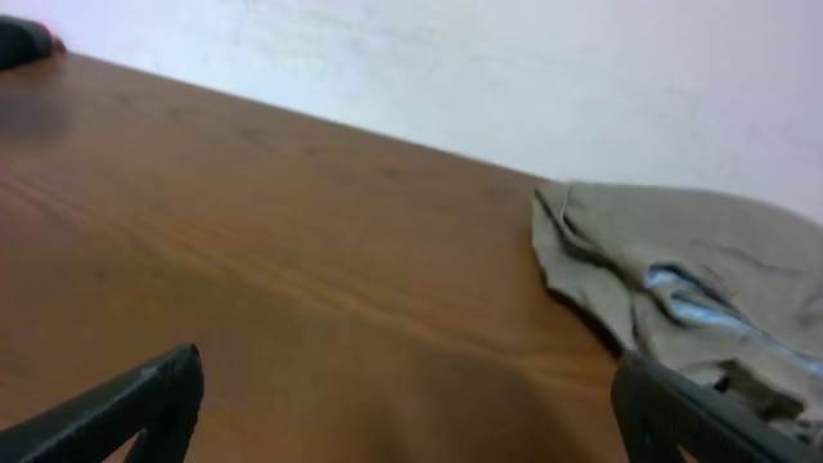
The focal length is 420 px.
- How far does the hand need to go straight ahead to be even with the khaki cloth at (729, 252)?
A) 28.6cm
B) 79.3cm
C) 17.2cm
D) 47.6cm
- A) 28.6cm
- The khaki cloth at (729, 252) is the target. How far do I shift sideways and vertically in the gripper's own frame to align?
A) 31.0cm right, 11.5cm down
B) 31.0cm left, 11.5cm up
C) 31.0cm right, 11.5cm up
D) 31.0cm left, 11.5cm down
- A) 31.0cm right, 11.5cm down
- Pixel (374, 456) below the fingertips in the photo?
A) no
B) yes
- B) yes
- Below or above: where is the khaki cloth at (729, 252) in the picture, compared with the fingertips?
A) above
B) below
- A) above
